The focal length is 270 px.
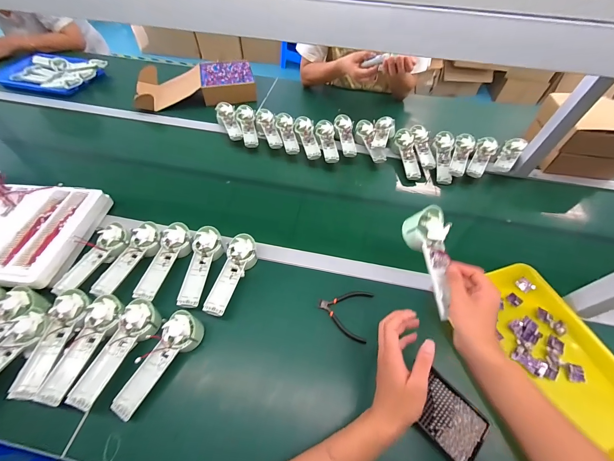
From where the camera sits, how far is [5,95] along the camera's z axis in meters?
1.00

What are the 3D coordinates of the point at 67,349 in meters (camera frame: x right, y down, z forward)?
(-0.423, 0.209, 0.471)

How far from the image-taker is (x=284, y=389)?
1.559ft

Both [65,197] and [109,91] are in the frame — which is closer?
[65,197]

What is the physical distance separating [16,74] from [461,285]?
5.283 feet

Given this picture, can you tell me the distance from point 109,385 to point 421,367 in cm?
49.4

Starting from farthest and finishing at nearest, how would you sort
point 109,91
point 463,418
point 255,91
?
point 109,91
point 255,91
point 463,418

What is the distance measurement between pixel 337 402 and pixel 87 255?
59.7cm

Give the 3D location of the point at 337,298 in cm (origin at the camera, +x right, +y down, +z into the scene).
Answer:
(6.5, 14.2, 55.9)

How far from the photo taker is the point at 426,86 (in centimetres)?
215.4

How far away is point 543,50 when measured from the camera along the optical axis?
27.50 inches

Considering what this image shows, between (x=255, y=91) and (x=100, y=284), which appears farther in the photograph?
(x=255, y=91)

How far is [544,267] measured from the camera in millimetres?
960

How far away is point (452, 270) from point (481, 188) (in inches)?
23.42

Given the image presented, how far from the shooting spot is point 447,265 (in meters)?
0.44

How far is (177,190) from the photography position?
2.520 feet

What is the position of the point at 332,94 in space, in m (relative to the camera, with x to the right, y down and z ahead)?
(0.104, -0.565, 1.106)

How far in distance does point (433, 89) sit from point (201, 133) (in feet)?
7.06

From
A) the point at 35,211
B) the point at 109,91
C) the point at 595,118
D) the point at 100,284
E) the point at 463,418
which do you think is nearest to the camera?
the point at 463,418

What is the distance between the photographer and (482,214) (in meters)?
1.00

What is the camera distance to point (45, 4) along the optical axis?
4.289ft

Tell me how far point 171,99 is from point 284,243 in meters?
0.68

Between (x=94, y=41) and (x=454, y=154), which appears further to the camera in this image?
(x=94, y=41)
